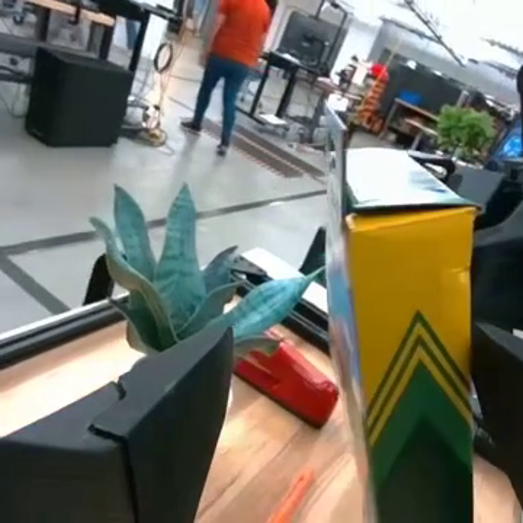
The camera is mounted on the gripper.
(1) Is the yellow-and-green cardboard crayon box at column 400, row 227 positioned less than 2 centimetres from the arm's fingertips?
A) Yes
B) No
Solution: B) No
